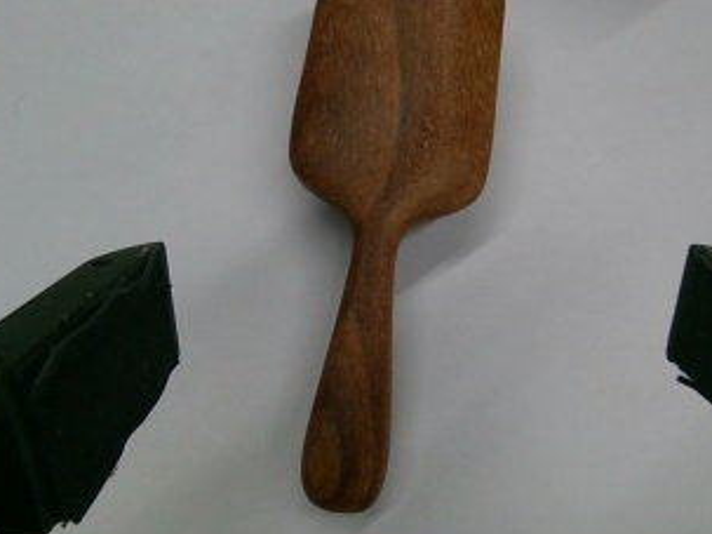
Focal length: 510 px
A string stretched from pixel (301,17) to pixel (666,210) would measure 209 millimetres.
In this image, the depth of pixel (299,415) is roughly 201 millimetres.
Comparing pixel (393,194) with pixel (301,17), the object at greater depth is pixel (301,17).
The picture puts pixel (551,464) at a depth of 192 millimetres.
Pixel (675,410) is at a depth of 198 millimetres.
The distance between the lens and pixel (132,516) is 189 millimetres.
